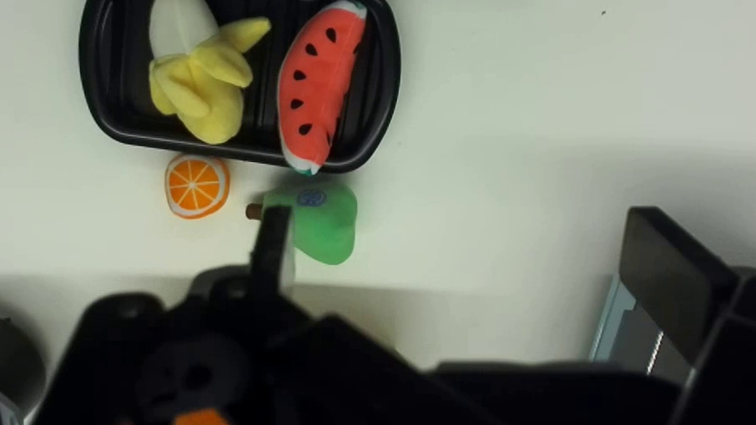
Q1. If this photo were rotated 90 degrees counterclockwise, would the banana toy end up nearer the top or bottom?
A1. bottom

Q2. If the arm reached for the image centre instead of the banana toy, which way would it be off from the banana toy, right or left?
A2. right

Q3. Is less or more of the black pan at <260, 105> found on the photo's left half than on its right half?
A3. more

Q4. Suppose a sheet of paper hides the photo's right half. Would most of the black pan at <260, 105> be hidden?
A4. no

